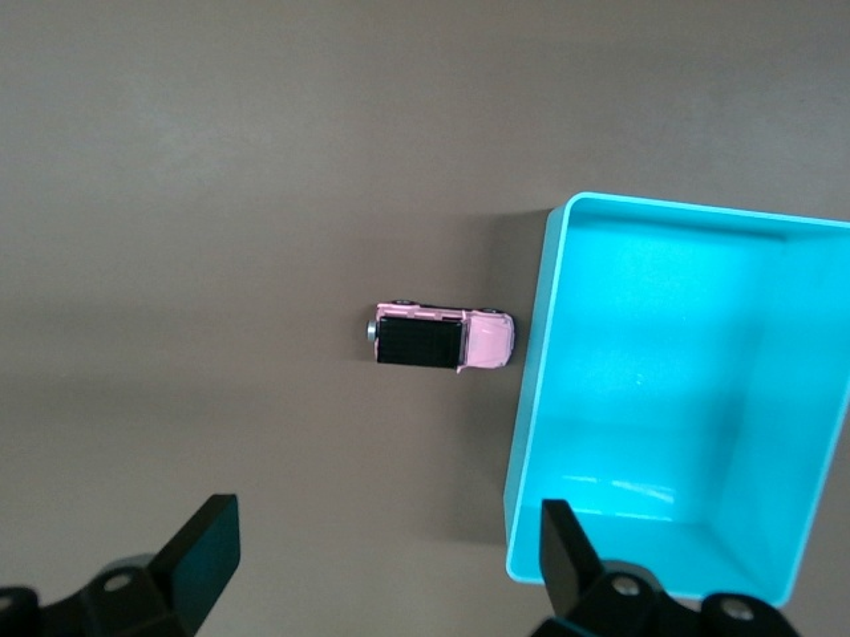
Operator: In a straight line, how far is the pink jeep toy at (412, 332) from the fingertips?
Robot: approximately 28.7 cm
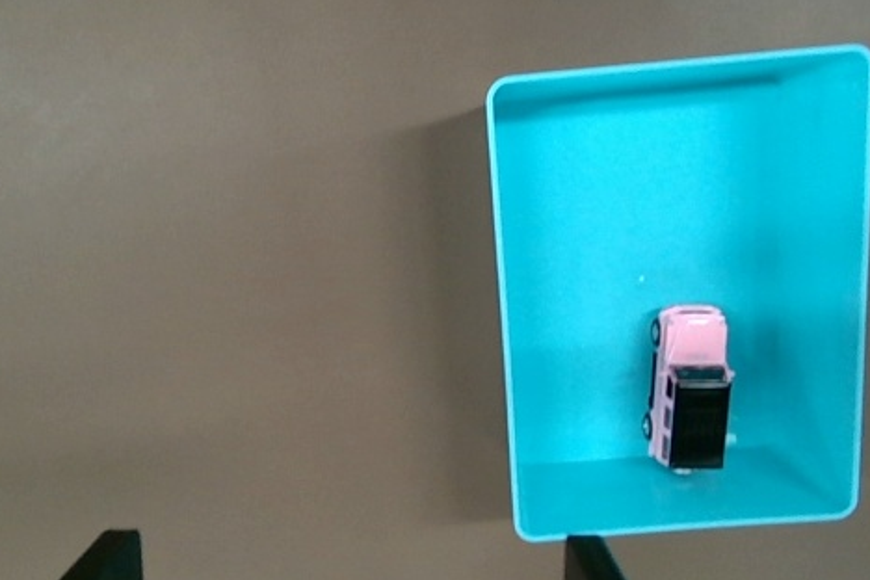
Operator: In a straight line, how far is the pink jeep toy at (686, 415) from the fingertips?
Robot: approximately 44.5 cm
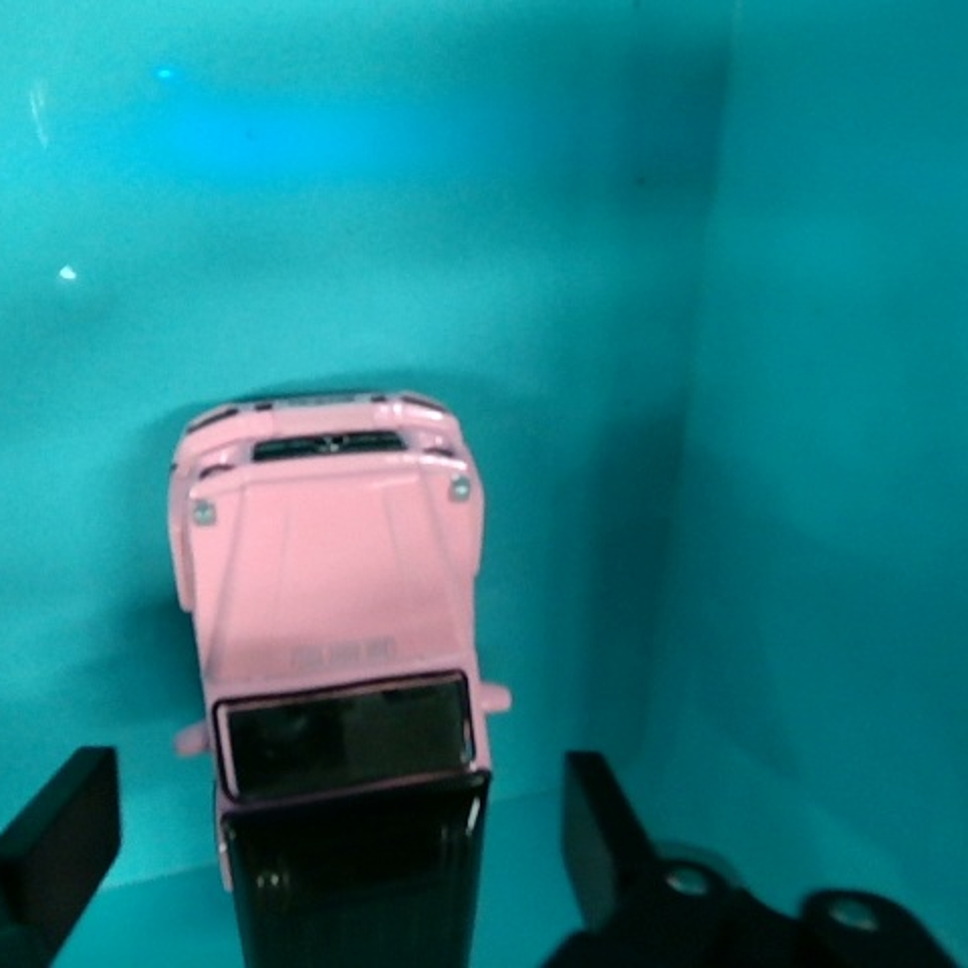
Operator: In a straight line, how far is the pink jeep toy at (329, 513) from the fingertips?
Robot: approximately 6.3 cm
